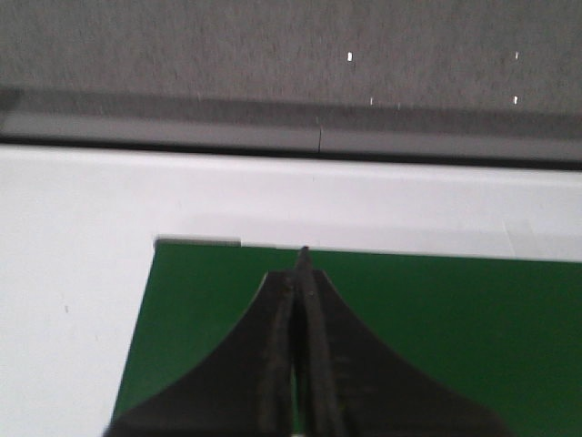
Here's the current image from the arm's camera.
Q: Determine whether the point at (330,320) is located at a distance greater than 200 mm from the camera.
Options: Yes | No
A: No
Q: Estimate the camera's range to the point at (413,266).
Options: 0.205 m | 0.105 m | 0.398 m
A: 0.398 m
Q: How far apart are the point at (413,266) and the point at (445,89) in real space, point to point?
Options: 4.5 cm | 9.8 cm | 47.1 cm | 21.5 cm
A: 21.5 cm
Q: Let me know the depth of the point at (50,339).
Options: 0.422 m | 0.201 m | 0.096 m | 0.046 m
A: 0.422 m
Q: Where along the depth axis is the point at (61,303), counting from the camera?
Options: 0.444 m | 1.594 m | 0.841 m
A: 0.444 m
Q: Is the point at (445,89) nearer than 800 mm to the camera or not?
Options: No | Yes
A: Yes
